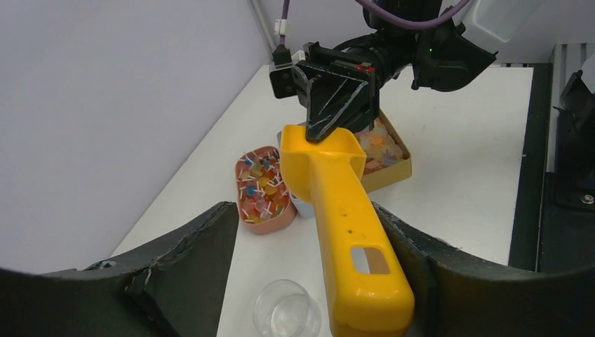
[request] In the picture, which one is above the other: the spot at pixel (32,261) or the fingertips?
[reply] the fingertips
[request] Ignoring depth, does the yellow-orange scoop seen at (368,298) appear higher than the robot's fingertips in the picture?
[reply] no
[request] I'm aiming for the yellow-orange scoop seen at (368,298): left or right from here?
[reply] right
